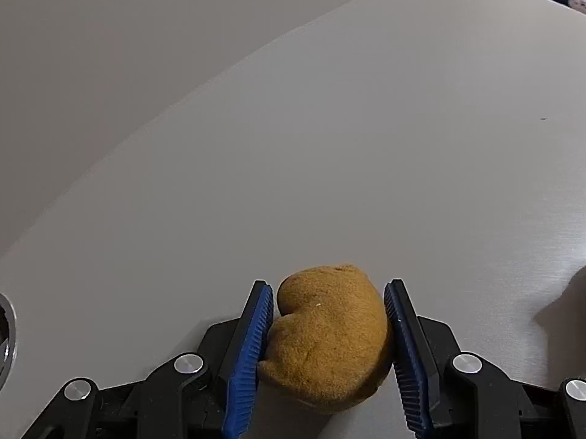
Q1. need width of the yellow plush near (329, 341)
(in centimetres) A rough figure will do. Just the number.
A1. 3

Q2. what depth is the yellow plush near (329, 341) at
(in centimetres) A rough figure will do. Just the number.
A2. 9

